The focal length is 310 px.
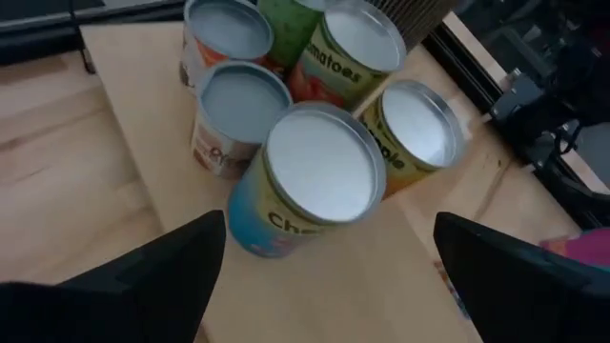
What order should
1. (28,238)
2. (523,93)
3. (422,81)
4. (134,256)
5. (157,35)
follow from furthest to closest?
(523,93) > (422,81) > (157,35) > (28,238) > (134,256)

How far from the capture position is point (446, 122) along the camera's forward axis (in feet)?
0.697

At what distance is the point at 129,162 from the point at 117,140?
0.070ft

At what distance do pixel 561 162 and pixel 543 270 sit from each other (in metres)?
0.625

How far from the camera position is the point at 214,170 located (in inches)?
8.81

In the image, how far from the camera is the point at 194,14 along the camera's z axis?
21.2 cm

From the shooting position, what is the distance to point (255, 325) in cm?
20.1

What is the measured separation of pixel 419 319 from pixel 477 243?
0.206 metres

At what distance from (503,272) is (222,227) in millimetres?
81

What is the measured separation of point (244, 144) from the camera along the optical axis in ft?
0.619

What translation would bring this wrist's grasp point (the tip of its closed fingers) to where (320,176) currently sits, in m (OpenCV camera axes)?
(-0.004, -0.018, 0.041)

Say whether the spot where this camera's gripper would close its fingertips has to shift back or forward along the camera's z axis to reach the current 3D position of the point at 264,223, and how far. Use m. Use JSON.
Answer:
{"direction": "forward", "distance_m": 0.065}

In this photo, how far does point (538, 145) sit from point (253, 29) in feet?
1.652

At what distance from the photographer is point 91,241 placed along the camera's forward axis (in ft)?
0.704

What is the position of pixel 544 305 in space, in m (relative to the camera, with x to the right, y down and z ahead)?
(0.050, 0.028, 0.064)

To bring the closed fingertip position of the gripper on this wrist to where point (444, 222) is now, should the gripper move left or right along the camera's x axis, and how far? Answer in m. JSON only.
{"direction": "right", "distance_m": 0.035}

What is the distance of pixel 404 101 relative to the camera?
0.202 meters

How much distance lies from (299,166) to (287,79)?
0.470 ft

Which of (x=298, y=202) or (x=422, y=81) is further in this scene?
(x=422, y=81)

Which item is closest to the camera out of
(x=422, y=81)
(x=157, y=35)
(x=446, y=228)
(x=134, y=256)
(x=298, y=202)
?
(x=134, y=256)

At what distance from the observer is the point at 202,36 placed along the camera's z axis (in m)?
0.209

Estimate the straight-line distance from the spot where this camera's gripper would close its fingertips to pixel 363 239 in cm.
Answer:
16.3

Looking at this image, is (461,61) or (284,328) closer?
(284,328)

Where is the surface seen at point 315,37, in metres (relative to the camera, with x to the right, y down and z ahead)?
(0.006, -0.096, 0.216)

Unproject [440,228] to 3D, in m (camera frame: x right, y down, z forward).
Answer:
(0.045, 0.018, 0.103)

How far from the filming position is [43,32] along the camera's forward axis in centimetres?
24.5

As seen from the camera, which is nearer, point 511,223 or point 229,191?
point 229,191
